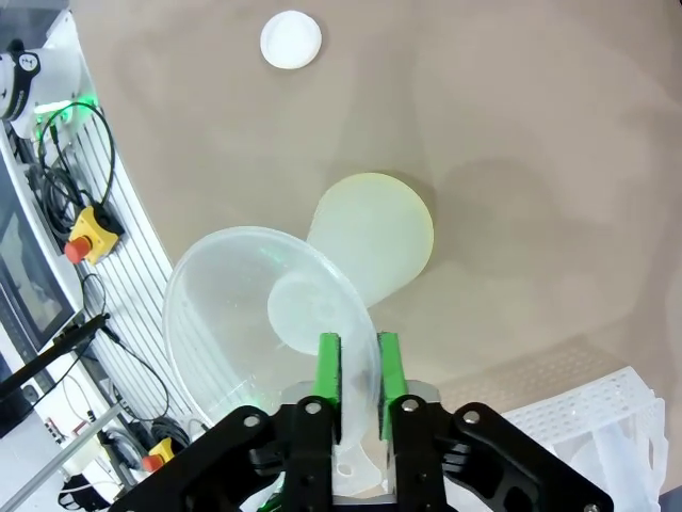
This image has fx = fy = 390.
[request] Which has more distance from the camera: the surface at (x=257, y=474) or the surface at (x=106, y=57)? Format: JSON
[reply] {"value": "surface at (x=106, y=57)"}
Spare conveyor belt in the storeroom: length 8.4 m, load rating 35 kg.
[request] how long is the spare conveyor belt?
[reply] The spare conveyor belt is 8.4 m long.
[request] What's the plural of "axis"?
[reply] The plural of "axis" is "axes".
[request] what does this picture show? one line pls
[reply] A wrist-camera view of a gripper with green fingertips holding a clear plastic bowl above a tan work surface.
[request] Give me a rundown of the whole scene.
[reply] A black gripper with green fingertips is holding a translucent round bowl over a tan surface. A pale cylindrical container and a small white disc sit on the surface, and a white perforated plastic basket is at the lower right. On the left there's a ribbed metal surface with cables, yellow-and-red stop buttons, a dark screen and part of a white machine with a green light.
[request] What distance is the emergency-stop button at (x=82, y=241) from the camera at in centimeters? Format: JSON
[reply] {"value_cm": 54.8}
